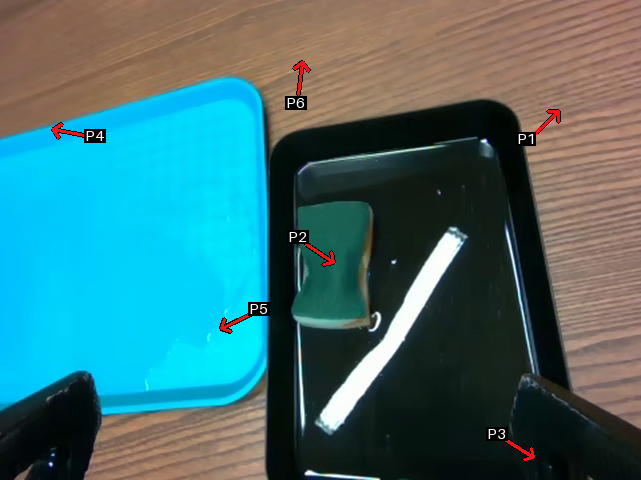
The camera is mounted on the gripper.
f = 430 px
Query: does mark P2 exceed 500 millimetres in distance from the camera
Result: No.
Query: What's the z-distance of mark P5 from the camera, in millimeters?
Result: Approx. 358 millimetres.
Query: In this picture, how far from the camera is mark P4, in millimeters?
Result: Approx. 470 millimetres.
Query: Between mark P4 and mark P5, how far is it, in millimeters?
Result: Approx. 314 millimetres.
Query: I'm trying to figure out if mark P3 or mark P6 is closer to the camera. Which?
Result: Mark P3.
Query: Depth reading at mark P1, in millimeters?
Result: Approx. 343 millimetres.
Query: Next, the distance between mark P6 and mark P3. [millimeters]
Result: Approx. 407 millimetres.
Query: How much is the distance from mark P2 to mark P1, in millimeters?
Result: Approx. 213 millimetres.
